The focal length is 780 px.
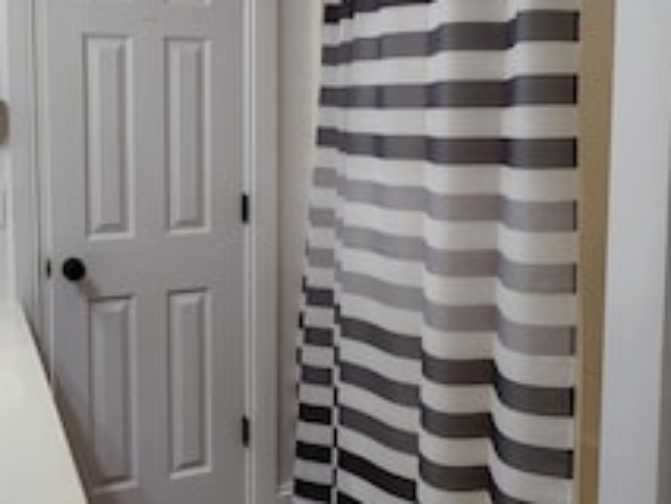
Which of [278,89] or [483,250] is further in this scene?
[278,89]

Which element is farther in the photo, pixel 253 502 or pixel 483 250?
pixel 253 502

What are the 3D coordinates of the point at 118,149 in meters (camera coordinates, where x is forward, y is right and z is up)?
(2.16, -0.62, 0.29)

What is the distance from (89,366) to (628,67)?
167cm

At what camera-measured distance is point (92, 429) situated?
228cm

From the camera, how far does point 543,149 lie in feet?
5.05

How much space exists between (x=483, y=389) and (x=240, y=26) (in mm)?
1234

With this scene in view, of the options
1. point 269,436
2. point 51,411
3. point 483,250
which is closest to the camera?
point 51,411

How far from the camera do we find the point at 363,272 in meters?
1.99

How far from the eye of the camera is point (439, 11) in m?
1.68

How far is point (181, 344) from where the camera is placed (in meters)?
2.35

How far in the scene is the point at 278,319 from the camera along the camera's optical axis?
244cm

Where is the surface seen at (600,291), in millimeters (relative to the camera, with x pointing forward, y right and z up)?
(2027, 668, -93)

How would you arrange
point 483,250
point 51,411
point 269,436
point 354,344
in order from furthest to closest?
point 269,436 > point 354,344 > point 483,250 > point 51,411

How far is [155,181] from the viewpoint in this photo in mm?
2214

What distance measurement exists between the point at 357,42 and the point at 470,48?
1.41ft

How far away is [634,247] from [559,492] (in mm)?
609

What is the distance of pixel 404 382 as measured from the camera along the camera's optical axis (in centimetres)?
193

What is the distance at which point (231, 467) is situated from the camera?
2490 mm

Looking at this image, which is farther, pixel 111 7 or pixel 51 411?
pixel 111 7

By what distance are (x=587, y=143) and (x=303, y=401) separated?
1.11 meters

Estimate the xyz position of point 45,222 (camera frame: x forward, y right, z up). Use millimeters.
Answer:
(2101, -804, 87)

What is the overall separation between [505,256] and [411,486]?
26.9 inches
